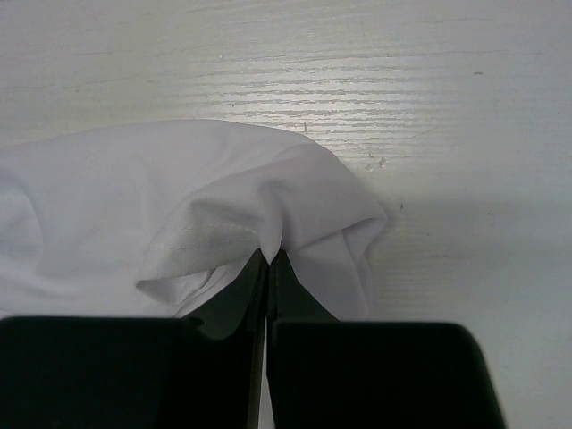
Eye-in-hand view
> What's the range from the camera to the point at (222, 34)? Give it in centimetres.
17.0 cm.
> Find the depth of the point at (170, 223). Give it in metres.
0.172 m.
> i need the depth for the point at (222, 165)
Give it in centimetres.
17.8 cm.
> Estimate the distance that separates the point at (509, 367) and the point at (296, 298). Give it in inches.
5.7 in.
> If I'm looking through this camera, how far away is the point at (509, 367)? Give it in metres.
0.171 m.
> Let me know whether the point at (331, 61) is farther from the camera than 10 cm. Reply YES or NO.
YES.
